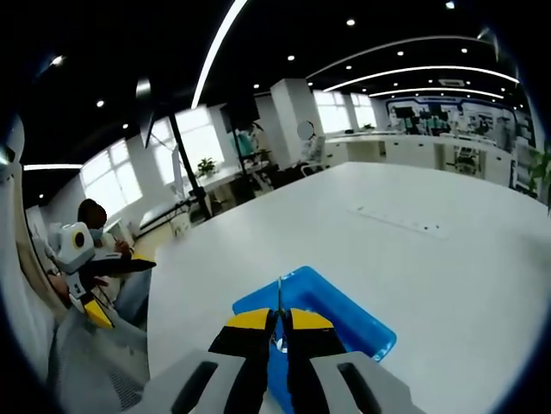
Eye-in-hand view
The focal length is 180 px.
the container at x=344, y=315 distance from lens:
18.9cm.
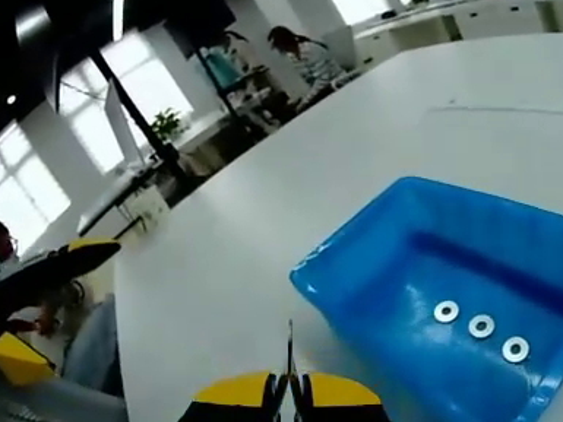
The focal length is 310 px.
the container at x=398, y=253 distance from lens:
22.9cm.
